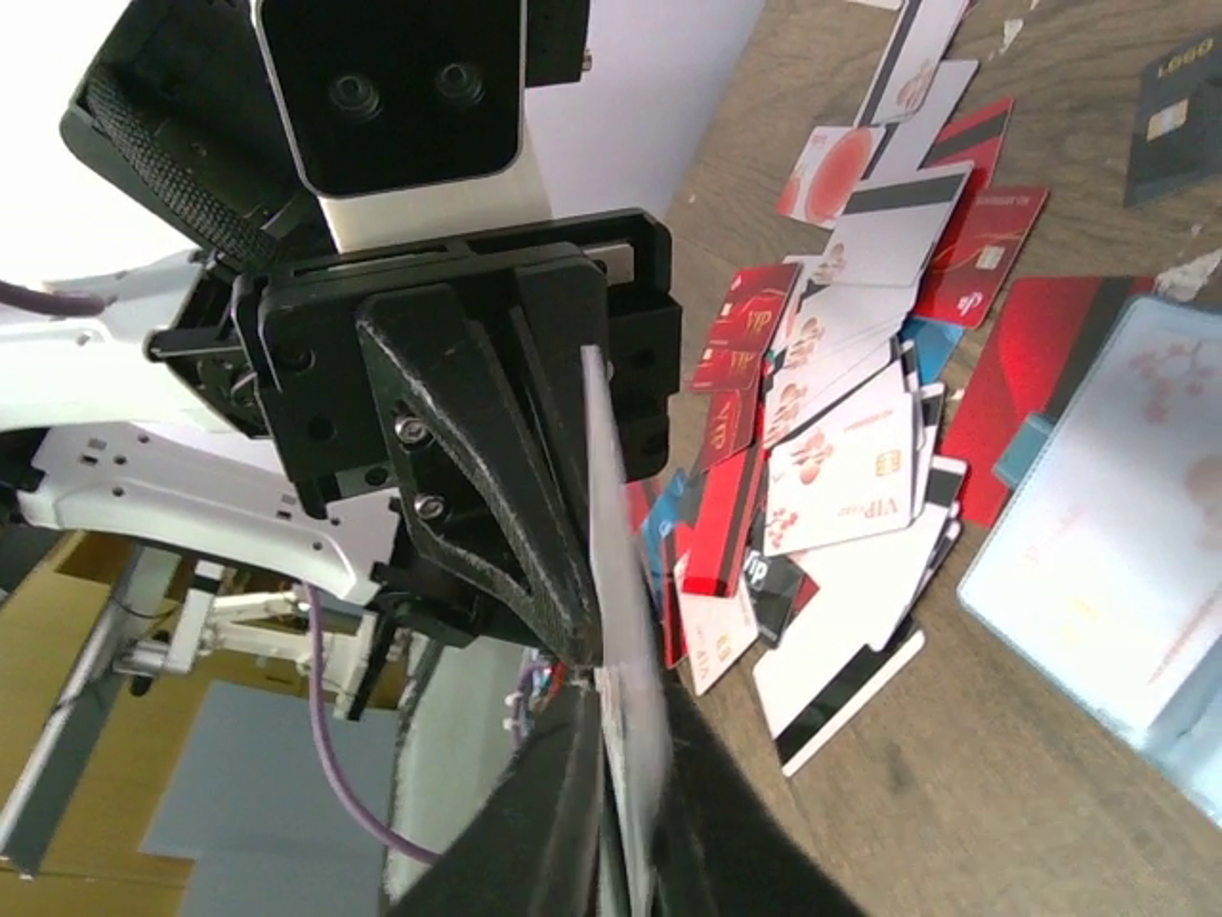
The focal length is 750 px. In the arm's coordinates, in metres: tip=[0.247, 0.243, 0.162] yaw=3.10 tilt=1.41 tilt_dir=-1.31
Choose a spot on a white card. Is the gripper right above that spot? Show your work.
White card: pixel (919, 42)
Going straight down, the gripper lands: right of the picture
Error right in the picture ≈ 0.056 m (as if seen from straight overhead; perspective puts the point's pixel left of the landing spot)
Error up in the picture ≈ 0.363 m
Picture right, in the arm's axes = (cos(yaw), sin(yaw)) = (cos(3.10), sin(3.10)) = (-0.999, 0.042)
Picture up, in the arm's axes = (-sin(yaw), cos(yaw)) = (-0.042, -0.999)
Move = error right × picture right + error up × picture up = 0.056 × (-0.999, 0.042) + 0.363 × (-0.042, -0.999) = (-0.071, -0.360) m
Target = tip + move = (0.247, 0.243) + (-0.071, -0.360) = (0.176, -0.117) m
Length of the move = √((-0.071)² + (-0.360)²) = 0.367 m
Lined up (within 0.02 m)? 0.367 ≥ 0.02, so no
